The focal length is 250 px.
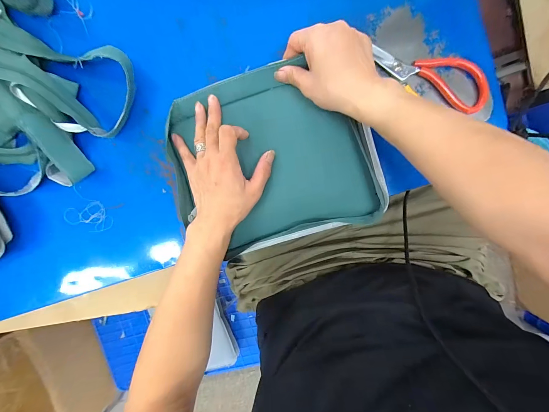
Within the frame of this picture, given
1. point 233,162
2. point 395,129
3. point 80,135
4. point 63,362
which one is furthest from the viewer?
point 63,362

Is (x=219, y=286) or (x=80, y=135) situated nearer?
(x=80, y=135)

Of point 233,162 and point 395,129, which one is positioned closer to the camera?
point 395,129

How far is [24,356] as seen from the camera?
2.109ft

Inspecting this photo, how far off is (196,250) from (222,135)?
0.509ft

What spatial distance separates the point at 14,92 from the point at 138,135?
0.544ft

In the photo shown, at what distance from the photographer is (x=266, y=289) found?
0.429 metres

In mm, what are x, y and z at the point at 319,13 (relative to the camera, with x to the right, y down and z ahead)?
(91, -389, 497)

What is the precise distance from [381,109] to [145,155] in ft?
1.138

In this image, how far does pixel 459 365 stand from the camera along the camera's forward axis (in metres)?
0.205

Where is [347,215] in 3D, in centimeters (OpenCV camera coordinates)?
(10.8, 1.4, 36.5)

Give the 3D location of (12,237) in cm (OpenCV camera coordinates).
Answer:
(-44.5, 5.3, 41.7)

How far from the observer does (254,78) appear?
34.8cm

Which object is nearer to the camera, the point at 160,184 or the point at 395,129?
the point at 395,129

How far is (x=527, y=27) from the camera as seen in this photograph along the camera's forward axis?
0.942ft

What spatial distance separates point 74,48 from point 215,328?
2.285 feet

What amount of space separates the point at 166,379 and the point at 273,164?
29.4cm

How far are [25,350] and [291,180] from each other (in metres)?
0.846

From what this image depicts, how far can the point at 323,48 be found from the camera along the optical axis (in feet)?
0.899

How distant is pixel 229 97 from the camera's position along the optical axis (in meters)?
0.357

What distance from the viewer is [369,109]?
0.272 metres

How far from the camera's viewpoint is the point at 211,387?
45.94 inches

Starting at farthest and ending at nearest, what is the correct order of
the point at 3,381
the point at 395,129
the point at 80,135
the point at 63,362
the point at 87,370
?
the point at 87,370 > the point at 63,362 > the point at 3,381 > the point at 80,135 > the point at 395,129
